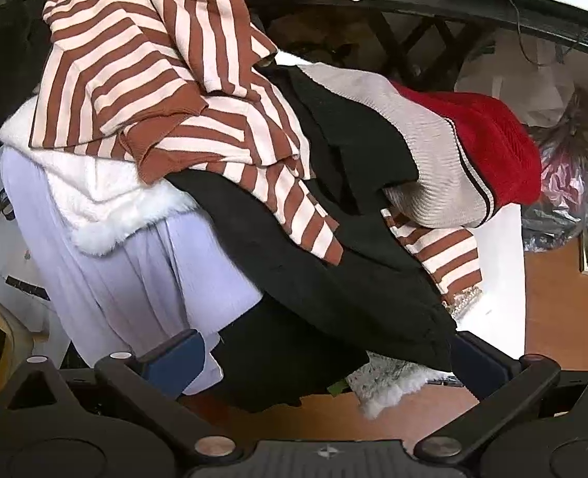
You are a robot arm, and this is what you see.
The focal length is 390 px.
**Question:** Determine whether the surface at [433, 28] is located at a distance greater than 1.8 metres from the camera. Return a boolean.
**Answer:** false

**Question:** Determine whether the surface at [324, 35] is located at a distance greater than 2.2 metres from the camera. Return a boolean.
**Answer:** false

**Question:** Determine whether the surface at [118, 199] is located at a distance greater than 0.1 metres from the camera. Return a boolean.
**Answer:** true

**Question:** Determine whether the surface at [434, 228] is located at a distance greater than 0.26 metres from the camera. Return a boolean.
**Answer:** true

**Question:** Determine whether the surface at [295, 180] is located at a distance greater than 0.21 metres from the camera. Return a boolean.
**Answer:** true

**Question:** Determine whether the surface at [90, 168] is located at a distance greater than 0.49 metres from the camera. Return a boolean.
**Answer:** false

